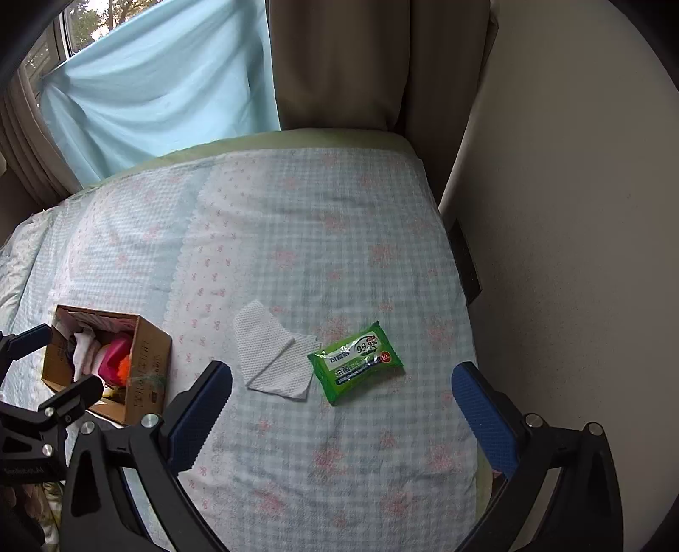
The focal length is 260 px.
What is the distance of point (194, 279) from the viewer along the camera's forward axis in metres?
0.441

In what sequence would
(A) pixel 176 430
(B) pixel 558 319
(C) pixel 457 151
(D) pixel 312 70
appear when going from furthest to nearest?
(C) pixel 457 151
(D) pixel 312 70
(B) pixel 558 319
(A) pixel 176 430

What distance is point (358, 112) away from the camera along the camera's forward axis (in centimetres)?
61.4

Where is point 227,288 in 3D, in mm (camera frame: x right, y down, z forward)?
(-197, -4, 430)

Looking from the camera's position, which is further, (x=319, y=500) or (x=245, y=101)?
(x=245, y=101)

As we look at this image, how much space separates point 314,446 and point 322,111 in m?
0.805

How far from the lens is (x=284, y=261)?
0.449 m

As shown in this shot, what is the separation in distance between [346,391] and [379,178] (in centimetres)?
44.6

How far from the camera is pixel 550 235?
1.124 feet

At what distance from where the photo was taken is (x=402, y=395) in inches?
13.47

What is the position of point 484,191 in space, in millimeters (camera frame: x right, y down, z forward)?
(369, -253, 551)

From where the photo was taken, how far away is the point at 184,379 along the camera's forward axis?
358 mm

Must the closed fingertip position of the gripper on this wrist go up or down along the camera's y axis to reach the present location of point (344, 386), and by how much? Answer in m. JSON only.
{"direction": "down", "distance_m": 0.091}

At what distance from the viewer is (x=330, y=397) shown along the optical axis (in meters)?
0.338

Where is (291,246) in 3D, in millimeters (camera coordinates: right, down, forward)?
(-87, -82, 463)

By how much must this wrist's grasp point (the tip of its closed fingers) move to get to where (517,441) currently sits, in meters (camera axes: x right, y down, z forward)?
(0.053, 0.010, -0.074)

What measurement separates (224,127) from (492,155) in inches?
37.76

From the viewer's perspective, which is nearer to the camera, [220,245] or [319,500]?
[319,500]

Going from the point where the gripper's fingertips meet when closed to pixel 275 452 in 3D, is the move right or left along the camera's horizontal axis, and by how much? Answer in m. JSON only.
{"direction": "left", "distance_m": 0.091}

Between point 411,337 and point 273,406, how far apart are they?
228 millimetres

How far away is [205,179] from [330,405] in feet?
1.986

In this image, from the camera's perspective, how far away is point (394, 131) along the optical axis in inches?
27.17

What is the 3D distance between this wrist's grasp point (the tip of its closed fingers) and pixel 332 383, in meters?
0.225

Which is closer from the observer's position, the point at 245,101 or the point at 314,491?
the point at 314,491

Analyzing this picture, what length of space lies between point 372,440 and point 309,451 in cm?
8.7

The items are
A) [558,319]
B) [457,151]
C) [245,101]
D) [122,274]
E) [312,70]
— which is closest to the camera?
[558,319]

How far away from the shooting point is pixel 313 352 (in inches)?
14.79
